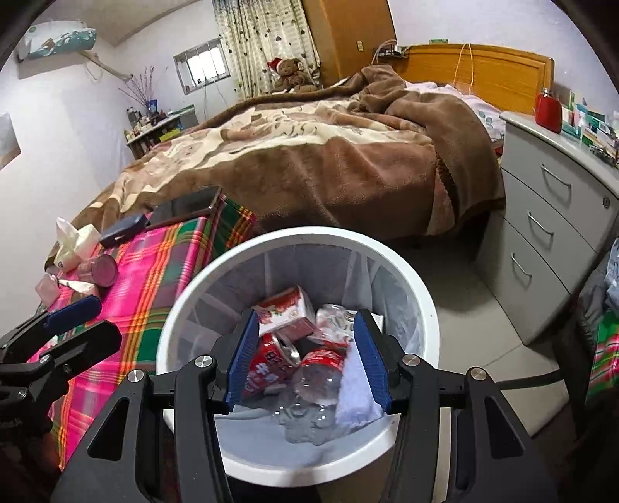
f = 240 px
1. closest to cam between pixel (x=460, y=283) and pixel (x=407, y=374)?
pixel (x=407, y=374)
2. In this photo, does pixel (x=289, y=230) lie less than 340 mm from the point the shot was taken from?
yes
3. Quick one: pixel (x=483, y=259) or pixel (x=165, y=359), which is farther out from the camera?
pixel (x=483, y=259)
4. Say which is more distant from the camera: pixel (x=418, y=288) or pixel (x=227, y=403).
pixel (x=418, y=288)
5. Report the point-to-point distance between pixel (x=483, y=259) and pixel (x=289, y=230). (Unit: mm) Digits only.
740
